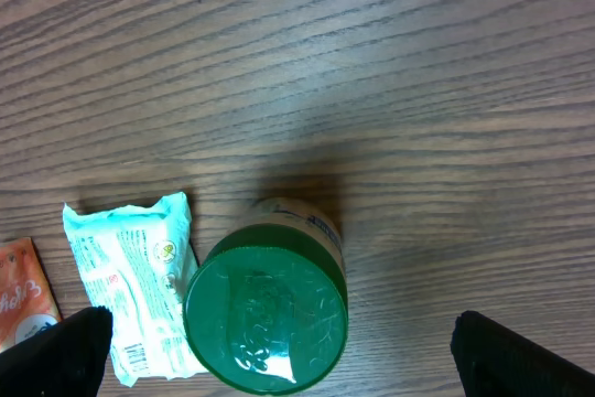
Measured sideways from the fingers, the position of the barcode near x=134, y=351 is 96 mm left.
The gripper's remaining advance to be level with the barcode near x=134, y=351 is 92 mm.
The packet near x=129, y=240 appears at a camera distance of 198 mm.
Aligning the TCP with the packet near x=129, y=240 requires a shift to the left.
With respect to the gripper tips, the lateral displacement of the green lid is 6 mm left.
